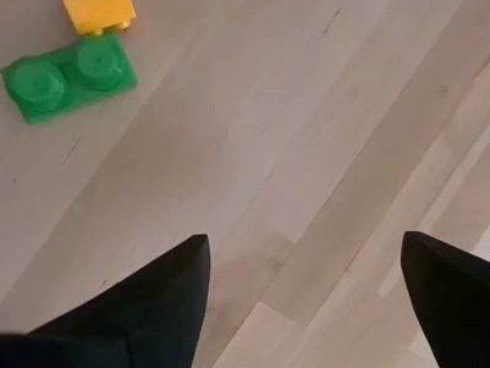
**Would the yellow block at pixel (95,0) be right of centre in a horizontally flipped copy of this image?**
yes

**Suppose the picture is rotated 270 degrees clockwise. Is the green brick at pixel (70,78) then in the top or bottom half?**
bottom

